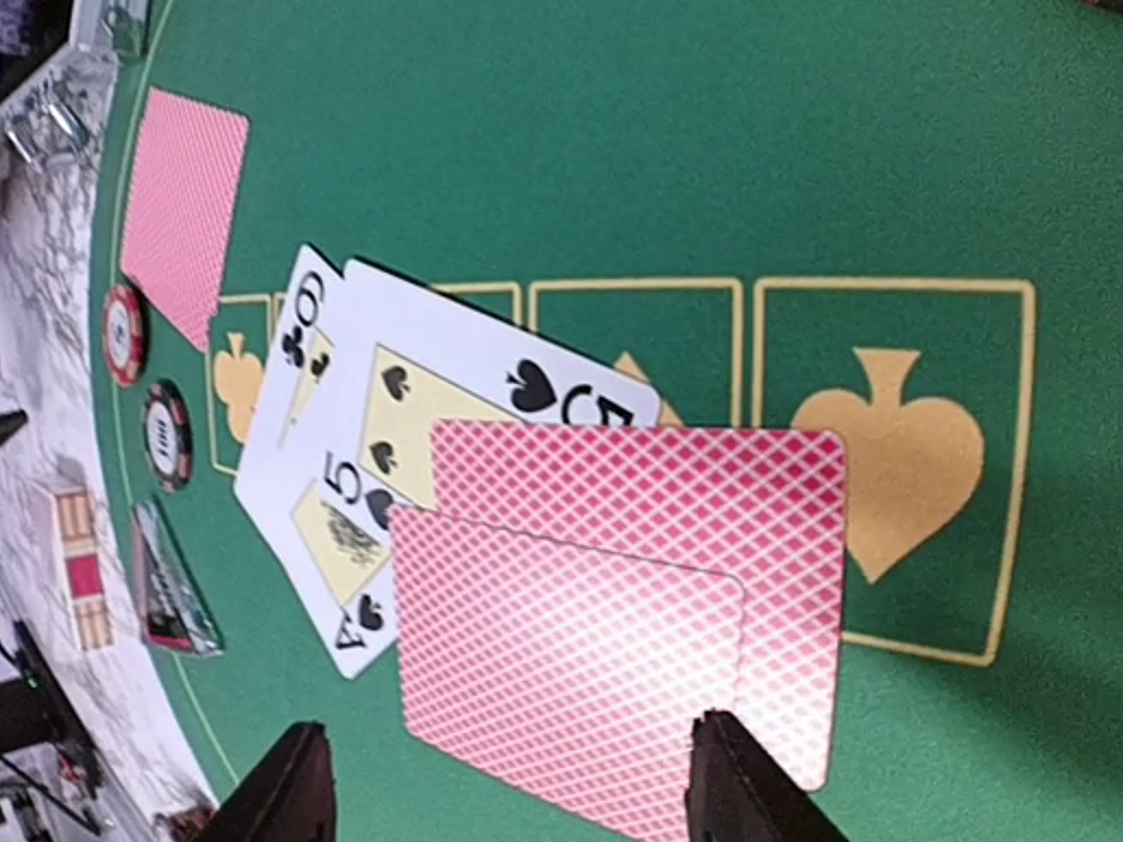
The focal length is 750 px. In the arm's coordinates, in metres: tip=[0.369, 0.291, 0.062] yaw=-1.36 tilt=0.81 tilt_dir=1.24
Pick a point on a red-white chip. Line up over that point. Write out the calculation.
Red-white chip: at (123, 317)
Going straight down, the gripper lands at: (673, 653)
Offset right in the image ≈ -0.235 m
Offset up in the image ≈ 0.065 m
Image right, in the arm's axes = (cos(yaw), sin(yaw)) = (cos(-1.36), sin(-1.36)) = (0.209, -0.978)
Image up, in the arm's axes = (-sin(yaw), cos(yaw)) = (0.978, 0.209)
Move = offset right × image right + offset up × image up = -0.235 × (0.209, -0.978) + 0.065 × (0.978, 0.209) = (0.014, 0.243) m
Goal = tip + move = (0.369, 0.291) + (0.014, 0.243) = (0.383, 0.534) m
Length of the move = √(0.014² + 0.243²) = 0.243 m
Lined up before moving (within 0.02 m)? 0.243 ≥ 0.02, so no
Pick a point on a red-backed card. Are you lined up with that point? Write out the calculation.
Red-backed card: at (563, 666)
Going straight down, the gripper lands at: (673, 653)
Offset right in the image ≈ -0.026 m
Offset up in the image ≈ -0.010 m
Image right, in the arm's axes = (cos(yaw), sin(yaw)) = (cos(-1.36), sin(-1.36)) = (0.209, -0.978)
Image up, in the arm's axes = (-sin(yaw), cos(yaw)) = (0.978, 0.209)
Move = offset right × image right + offset up × image up = -0.026 × (0.209, -0.978) + (-0.010) × (0.978, 0.209) = (-0.015, 0.023) m
Goal = tip + move = (0.369, 0.291) + (-0.015, 0.023) = (0.354, 0.314) m
Length of the move = √((-0.015)² + 0.023²) = 0.027 m
Lined up (within 0.02 m)? 0.027 ≥ 0.02, so no
